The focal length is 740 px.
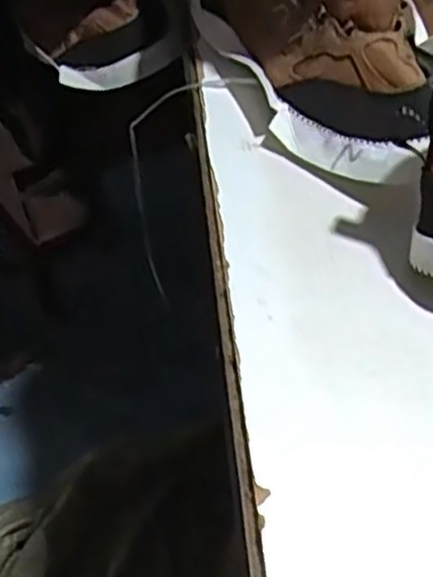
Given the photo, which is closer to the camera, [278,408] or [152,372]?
[278,408]

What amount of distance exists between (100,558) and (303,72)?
728 mm

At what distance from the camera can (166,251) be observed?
3.989 ft

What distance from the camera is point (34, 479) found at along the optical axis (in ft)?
4.007

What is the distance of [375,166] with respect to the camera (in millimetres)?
525

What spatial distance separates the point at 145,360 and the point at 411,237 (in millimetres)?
796

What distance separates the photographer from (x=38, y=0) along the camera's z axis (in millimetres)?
820

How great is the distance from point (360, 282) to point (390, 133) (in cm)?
10.8

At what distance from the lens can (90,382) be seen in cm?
123.4

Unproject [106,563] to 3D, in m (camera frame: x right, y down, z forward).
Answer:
(-0.149, 0.374, 1.001)

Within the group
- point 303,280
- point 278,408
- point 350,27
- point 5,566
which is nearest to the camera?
point 278,408

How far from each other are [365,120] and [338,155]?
0.101 ft

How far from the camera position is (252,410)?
0.424 metres

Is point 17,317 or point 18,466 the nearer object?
point 18,466

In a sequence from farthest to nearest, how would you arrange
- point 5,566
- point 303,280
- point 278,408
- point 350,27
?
1. point 5,566
2. point 350,27
3. point 303,280
4. point 278,408

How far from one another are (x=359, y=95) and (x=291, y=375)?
0.217 meters

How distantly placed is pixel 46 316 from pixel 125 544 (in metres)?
0.523

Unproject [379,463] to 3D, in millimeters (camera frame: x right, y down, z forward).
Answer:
(91, 98, 411)

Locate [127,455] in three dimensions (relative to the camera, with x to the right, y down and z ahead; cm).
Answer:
(-12.8, 23.9, 105.8)

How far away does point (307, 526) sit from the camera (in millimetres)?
385

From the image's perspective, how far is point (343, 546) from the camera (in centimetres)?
38.0

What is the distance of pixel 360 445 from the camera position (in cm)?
41.8

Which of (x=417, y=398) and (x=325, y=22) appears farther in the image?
(x=325, y=22)
